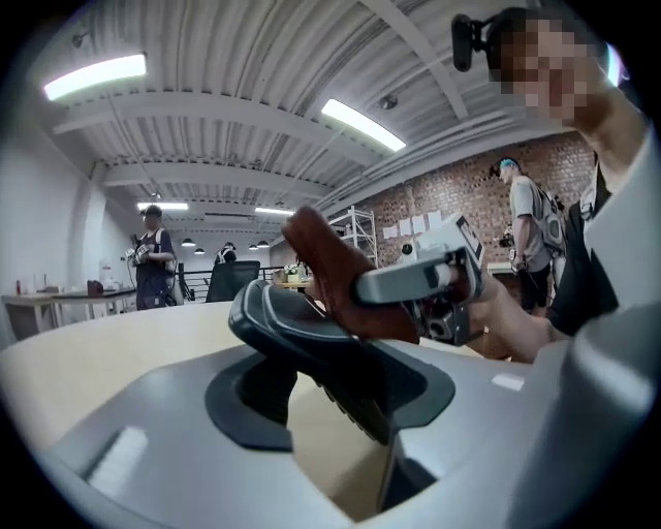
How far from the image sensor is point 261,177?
9.851 ft

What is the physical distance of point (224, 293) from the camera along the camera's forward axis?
113.0 cm

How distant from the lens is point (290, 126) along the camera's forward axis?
175.0 centimetres

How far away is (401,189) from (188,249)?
6408 mm

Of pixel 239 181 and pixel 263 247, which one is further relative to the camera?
pixel 263 247

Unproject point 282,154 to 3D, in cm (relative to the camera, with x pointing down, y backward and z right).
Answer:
(-205.4, -258.8, -89.1)

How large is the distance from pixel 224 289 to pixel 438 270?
141.9cm

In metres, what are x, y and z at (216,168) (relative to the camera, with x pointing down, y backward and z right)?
(-1.847, -2.443, -2.250)

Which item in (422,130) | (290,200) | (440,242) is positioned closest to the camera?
(440,242)

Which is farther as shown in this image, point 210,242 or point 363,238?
point 210,242

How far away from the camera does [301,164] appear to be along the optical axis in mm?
3010

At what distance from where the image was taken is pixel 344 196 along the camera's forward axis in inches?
154.20

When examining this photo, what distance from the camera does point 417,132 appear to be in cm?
201.5

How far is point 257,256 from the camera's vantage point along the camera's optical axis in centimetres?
519.6

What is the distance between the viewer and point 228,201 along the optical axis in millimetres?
4033

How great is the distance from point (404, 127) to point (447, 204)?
57.31 inches

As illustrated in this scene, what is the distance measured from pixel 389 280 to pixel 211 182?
370.8cm
